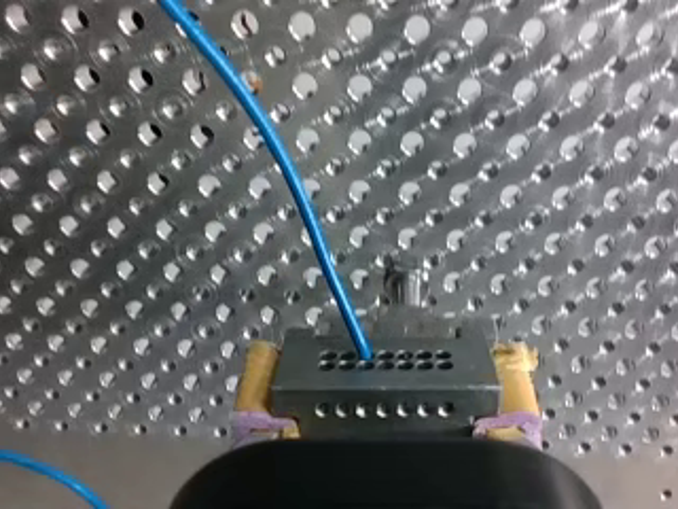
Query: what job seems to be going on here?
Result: it looks like a cable is being threaded into or pulled out of a hole in a metal block.
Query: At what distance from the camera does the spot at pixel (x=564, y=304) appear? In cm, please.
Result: Approx. 27.1 centimetres
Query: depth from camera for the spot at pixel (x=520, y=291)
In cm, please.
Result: Approx. 26.9 centimetres
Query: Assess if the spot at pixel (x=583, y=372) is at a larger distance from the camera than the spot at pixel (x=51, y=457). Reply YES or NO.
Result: NO
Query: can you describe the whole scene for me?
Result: a shiny metal plate full of holes takes up most of the view. in front of it, a dark grey block with rows of holes sits between two tan pads with purple bits, just above a rounded black part. a blue cable runs down to the block, and another bit of blue shows in the bottom left corner.
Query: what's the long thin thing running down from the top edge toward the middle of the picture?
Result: a blue cable
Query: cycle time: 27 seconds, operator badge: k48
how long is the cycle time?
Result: the cycle time is 27 seconds.
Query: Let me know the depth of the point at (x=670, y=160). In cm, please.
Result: Approx. 23.6 centimetres
